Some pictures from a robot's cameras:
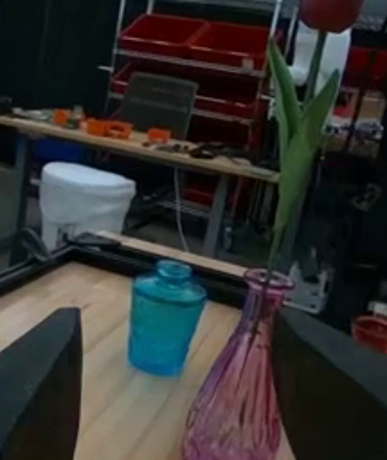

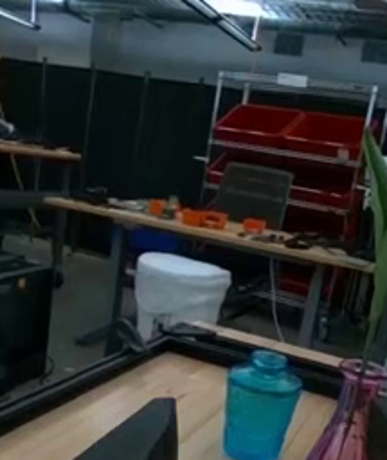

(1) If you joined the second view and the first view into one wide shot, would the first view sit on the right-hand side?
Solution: Yes
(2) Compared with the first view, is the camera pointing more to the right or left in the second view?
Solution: Left
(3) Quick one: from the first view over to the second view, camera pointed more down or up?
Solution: Up
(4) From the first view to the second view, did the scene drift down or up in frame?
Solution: Down
